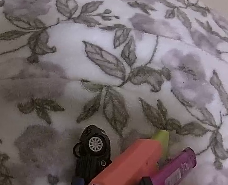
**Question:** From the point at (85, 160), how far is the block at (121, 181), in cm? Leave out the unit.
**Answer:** 3.4

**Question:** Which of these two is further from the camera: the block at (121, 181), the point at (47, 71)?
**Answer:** point at (47, 71)

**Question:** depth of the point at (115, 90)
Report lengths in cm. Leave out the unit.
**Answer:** 19.0

